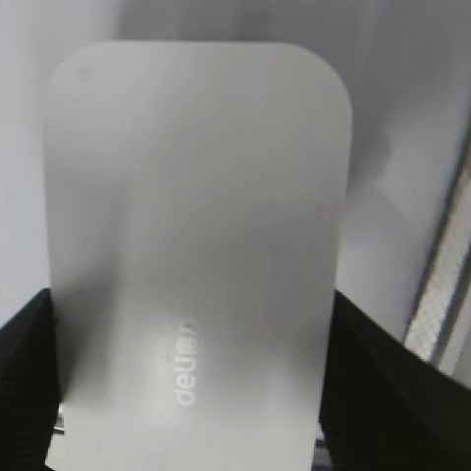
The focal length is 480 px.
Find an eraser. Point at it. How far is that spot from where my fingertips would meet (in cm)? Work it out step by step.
Where the fingertips would meet: at (187, 318), depth: about 12.1 cm
Eraser: at (195, 236), depth: about 9.9 cm
Ahead = object depth - fingertip depth = 9.9 - 12.1 = -2.2 cm
Right of the fingertips: about 0.2 cm
Down from the fingertips: about -2.1 cm
Distance = sqrt(ahead^2 + right^2 + down^2) = sqrt((-2.2)^2 + 0.2^2 + (-2.1)^2) = 3.0 cm
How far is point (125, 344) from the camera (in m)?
0.107
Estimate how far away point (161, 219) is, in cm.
9.9
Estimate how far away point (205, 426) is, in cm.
11.1
